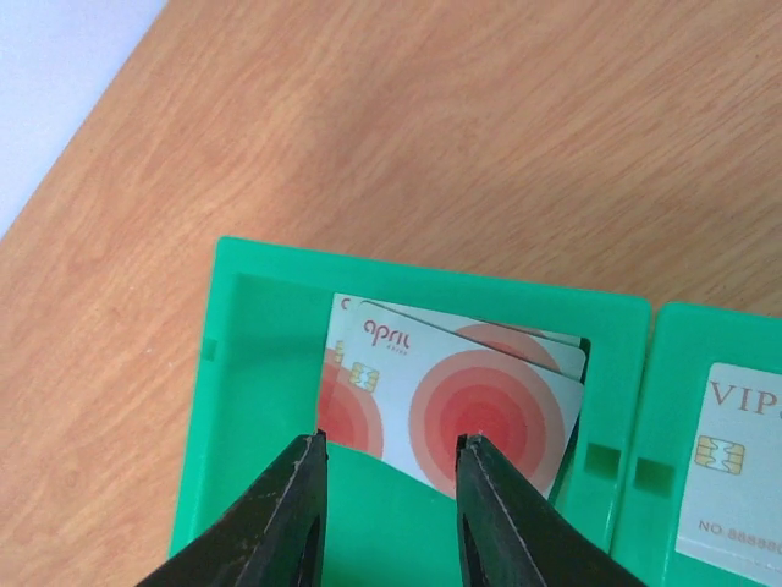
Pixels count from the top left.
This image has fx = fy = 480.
How far must the arm move sideways so the gripper is aligned with the pale card @ (733, 470)? Round it.
10 centimeters right

Up-down offset from the TCP line to the pale card @ (733, 470), per the wrist camera? Round it.
3 centimeters down

How far does the pale card @ (733, 470) lie from the point of view of this shot? Round it.
14 centimeters

